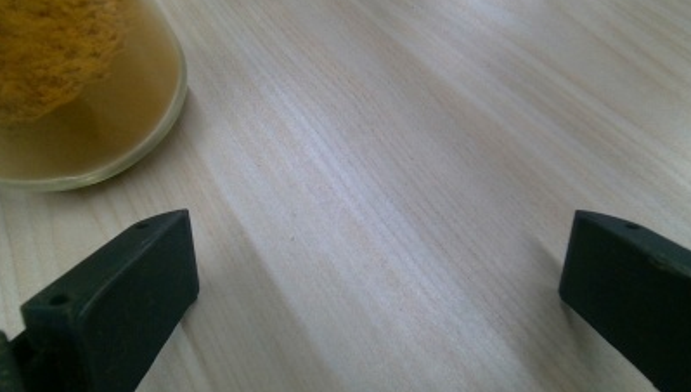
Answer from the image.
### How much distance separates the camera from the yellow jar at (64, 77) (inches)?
About 1.8 in

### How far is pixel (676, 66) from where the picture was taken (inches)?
About 2.8 in

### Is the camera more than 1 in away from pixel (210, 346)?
Yep

